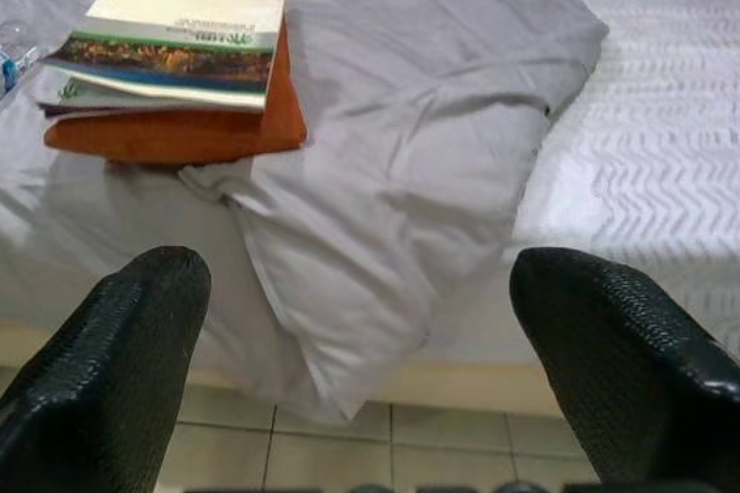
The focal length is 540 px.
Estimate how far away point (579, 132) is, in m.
0.656
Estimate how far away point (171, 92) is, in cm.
44.9
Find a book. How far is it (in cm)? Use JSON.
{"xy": [174, 38], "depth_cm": 52.1}
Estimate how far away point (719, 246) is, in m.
0.528
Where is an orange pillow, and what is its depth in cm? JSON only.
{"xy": [188, 136], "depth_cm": 48.7}
